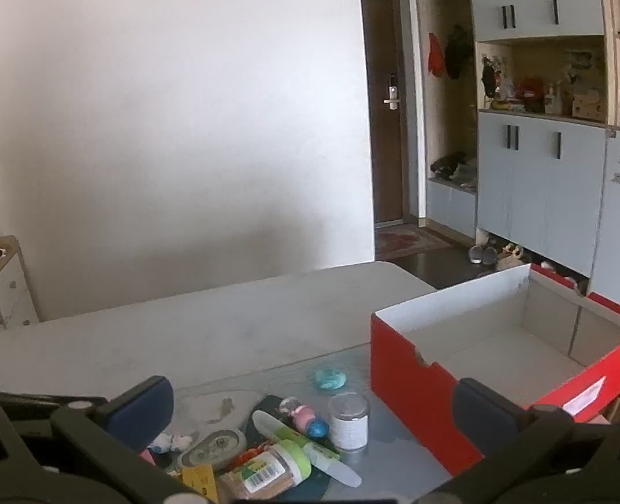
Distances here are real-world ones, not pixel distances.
How far off is the spot at [482, 196] from the spot at [456, 374]? No need to be exact.
=> approximately 2406 millimetres
How far is the spot at [278, 291] from me, looking through this camera? No need to be exact.
=> approximately 773 millimetres
camera to the spot at [482, 196] distance pls
No need to be exact.
=> approximately 2656 millimetres
What distance separates the spot at [69, 284] from the camera? No need to be exact.
=> approximately 1305 millimetres
I want to know how far the spot at [227, 481] is from the camera. No need to be exact.
=> approximately 331 millimetres
Is the spot at [456, 374] less than 300 millimetres from the camera? (Y/N)
=> N
Using depth, how far is the spot at [208, 10] from the spot at [69, 284]? No need to be exact.
=> approximately 1013 millimetres
Give me the range from the camera to the spot at [200, 306]. No need to be exact.
=> approximately 741 millimetres
